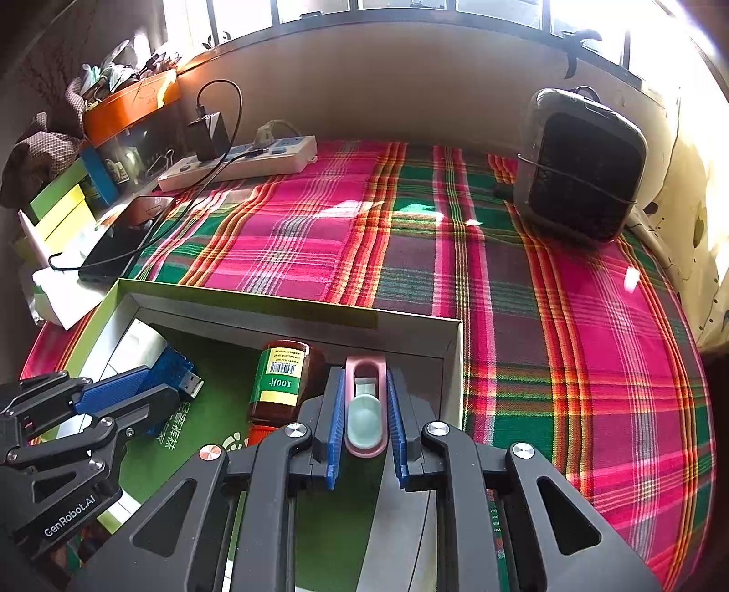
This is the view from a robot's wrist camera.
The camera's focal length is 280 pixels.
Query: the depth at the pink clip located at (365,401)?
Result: That's 11.0 cm.
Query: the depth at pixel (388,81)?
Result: That's 30.8 cm.
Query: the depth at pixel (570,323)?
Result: That's 15.3 cm.
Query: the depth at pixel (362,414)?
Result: That's 10.7 cm.
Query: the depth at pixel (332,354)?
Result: That's 14.6 cm.
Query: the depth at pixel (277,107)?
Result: That's 37.5 cm.
